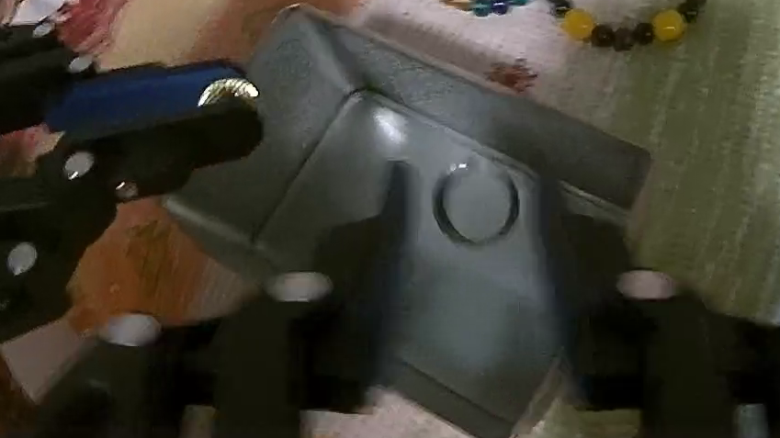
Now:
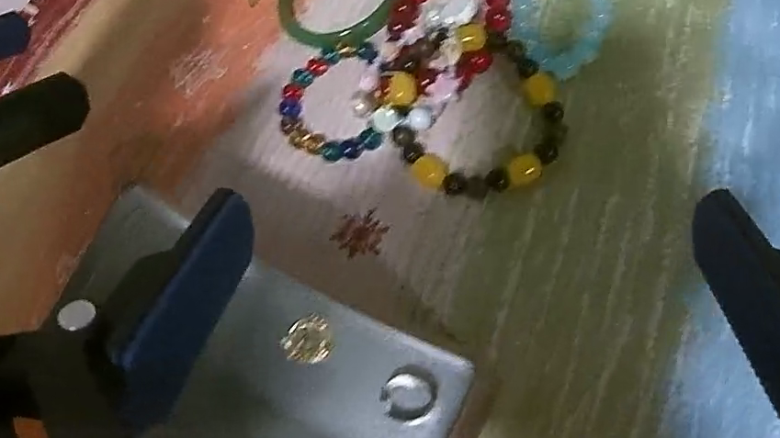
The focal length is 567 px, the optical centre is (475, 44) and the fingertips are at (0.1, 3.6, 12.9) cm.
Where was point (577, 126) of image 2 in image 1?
out of view
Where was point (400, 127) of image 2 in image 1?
out of view
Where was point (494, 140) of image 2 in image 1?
[639, 0]
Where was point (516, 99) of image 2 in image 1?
out of view
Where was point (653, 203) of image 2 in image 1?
out of view
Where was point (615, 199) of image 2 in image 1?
[750, 58]
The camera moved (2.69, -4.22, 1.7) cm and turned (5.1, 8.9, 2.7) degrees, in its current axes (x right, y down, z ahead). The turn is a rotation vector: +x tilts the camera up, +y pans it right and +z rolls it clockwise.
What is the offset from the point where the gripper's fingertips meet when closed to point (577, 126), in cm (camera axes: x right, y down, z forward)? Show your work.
Same point in image 1: out of view, so can't triangulate
Estimated depth ≈ 24.3 cm
Right of the camera ≈ 4.5 cm
Down from the camera ≈ 3.6 cm
From the fingertips = (right, down, depth) − fingertips = (4.5, 3.6, 24.3) − (0.1, 3.6, 12.9) = (4.4, 0.0, 11.4) cm
Would the fingertips close on that exact spot? no
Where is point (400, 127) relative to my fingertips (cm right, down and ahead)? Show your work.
Same point in image 1: out of view, so can't triangulate
Estimated depth ≈ 24.6 cm
Right of the camera = (x − centre x) × depth / focal length = (400 − 475) × 24.6 / 567 = -3.3 cm
Down from the camera = (y − centre y) × depth / focal length = (127 − 44) × 24.6 / 567 = 3.6 cm
From the fingertips = (right, down, depth) − fingertips = (-3.3, 3.6, 24.6) − (0.1, 3.6, 12.9) = (-3.4, 0.0, 11.7) cm
Would the fingertips close on that exact spot? no
